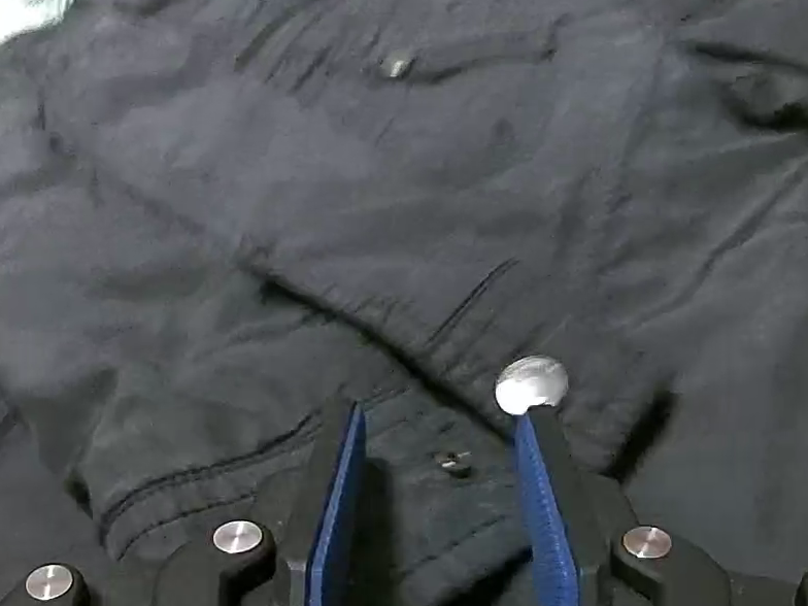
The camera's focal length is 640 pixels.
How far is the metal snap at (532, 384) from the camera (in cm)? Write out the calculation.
True size ≈ 1.7 cm
Edges: (495, 393), (567, 376)
Apparent size = √((567 − 495)² + (393 − 376)²) = 74 px
Depth = focal length × true size ÷ apparent size = 640 × 1.7 ÷ 74 = 14.7 cm
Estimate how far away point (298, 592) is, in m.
0.070
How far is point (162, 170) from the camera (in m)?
0.237
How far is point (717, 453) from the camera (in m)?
0.125
